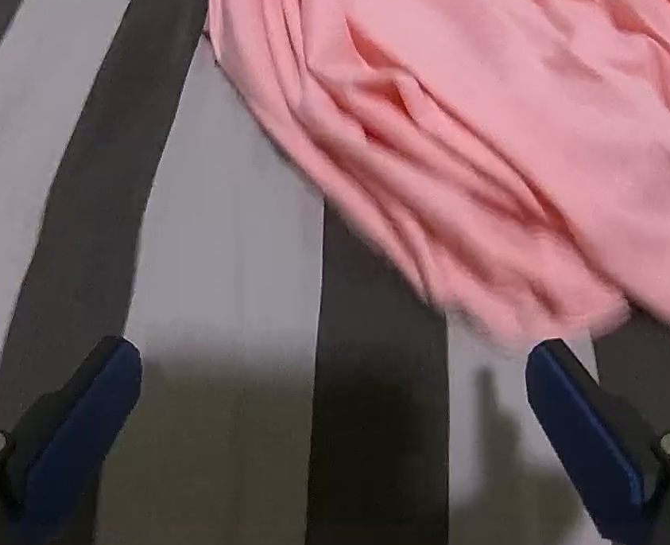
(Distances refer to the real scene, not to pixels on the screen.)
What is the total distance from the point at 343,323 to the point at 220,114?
0.323 ft

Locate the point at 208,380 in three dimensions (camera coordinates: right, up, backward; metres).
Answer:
(-0.039, -0.034, -0.147)

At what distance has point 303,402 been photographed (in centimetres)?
15.0

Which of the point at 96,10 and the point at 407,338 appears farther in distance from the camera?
the point at 96,10

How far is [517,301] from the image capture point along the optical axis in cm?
17.0

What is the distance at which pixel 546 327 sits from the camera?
0.565 ft

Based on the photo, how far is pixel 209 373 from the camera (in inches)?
5.82

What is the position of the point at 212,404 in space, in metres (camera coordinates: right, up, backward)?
(-0.037, -0.041, -0.144)

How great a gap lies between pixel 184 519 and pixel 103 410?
5.2 cm

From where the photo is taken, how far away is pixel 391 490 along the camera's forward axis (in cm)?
14.3

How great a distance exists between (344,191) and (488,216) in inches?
2.05

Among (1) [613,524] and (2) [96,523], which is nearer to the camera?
(1) [613,524]

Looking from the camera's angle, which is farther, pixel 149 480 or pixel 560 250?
pixel 560 250

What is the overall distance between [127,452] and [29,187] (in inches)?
4.21

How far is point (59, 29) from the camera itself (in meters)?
0.200

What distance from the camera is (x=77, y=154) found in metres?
0.172

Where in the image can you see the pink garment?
[508,91]

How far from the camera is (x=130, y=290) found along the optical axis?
0.152m
